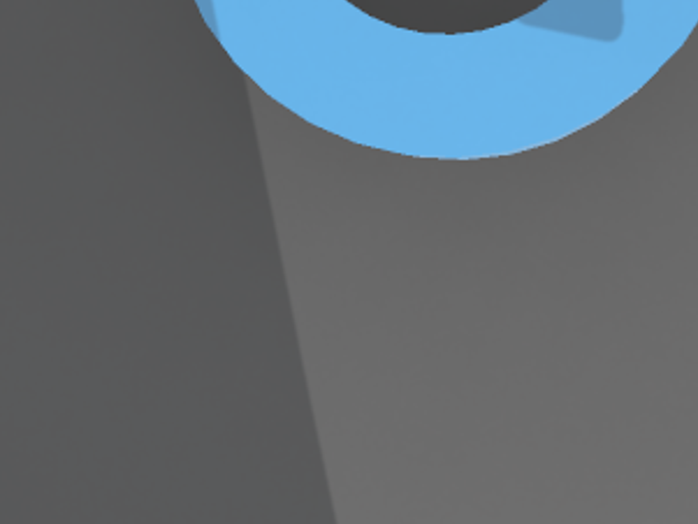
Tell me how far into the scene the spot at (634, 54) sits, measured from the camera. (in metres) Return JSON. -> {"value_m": 0.166}
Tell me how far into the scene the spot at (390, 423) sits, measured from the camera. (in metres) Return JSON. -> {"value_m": 0.190}
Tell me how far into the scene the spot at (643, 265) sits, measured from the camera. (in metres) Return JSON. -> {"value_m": 0.186}
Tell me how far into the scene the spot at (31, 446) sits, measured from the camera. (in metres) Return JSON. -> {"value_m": 0.194}
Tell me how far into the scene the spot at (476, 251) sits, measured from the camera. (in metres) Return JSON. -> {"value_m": 0.188}
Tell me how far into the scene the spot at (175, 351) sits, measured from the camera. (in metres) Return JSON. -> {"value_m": 0.192}
